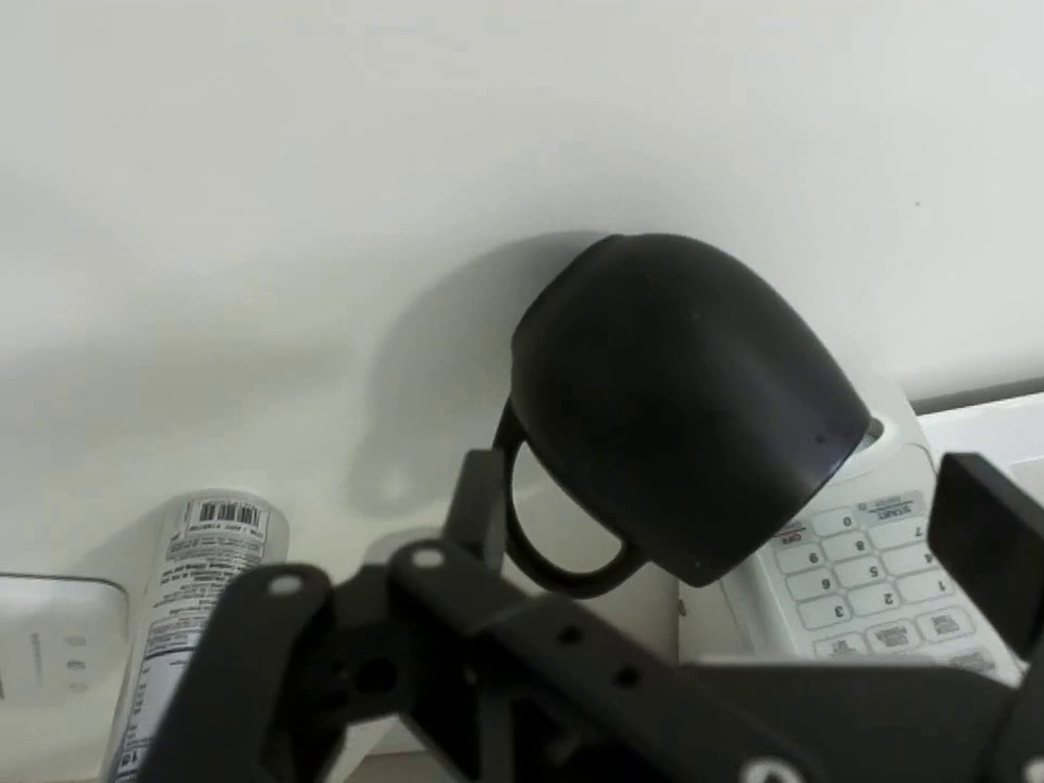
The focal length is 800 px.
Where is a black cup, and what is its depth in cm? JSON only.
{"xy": [675, 393], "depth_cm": 24.0}
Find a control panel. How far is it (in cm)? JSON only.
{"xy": [871, 574], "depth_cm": 29.5}
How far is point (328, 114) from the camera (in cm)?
25.8
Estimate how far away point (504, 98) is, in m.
0.263
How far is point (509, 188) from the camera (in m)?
0.286
